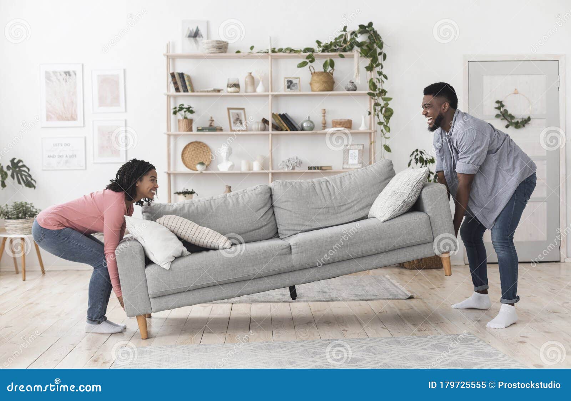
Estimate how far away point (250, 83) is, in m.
4.867
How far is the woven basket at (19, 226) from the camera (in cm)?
456.6
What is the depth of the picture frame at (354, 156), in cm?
496.9
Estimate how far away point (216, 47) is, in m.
4.812
